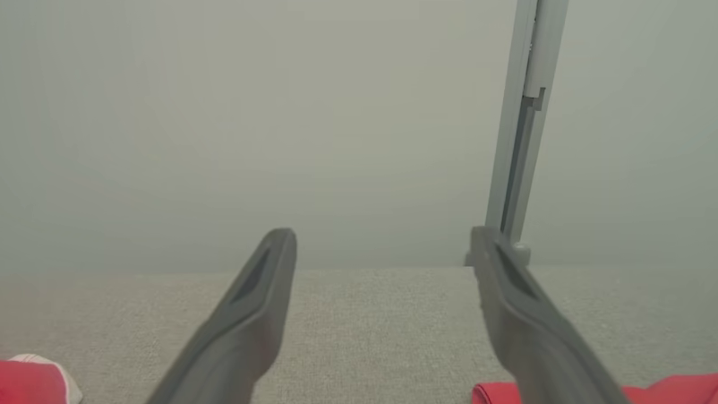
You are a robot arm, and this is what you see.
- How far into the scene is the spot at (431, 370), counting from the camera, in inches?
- around 11.0 in
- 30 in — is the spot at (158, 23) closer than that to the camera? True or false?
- true
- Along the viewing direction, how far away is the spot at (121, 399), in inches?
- around 10.3 in
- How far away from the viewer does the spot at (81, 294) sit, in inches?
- around 14.9 in
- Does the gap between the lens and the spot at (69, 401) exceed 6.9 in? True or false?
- true
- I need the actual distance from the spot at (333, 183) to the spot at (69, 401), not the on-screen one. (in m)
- around 0.452 m
